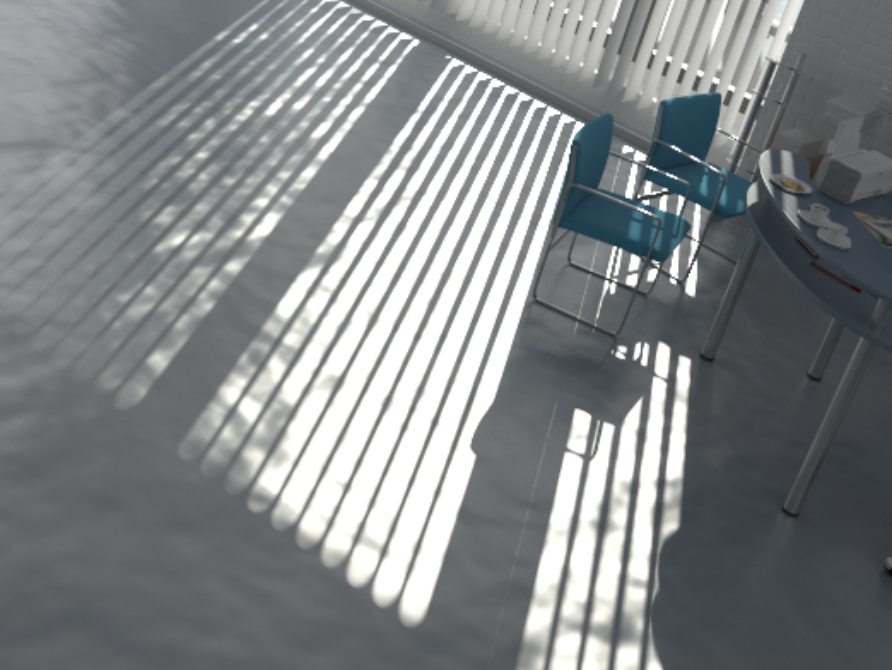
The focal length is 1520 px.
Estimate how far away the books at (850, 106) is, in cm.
733.7
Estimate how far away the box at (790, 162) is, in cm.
757.2
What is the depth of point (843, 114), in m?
7.340
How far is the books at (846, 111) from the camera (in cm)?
734.6
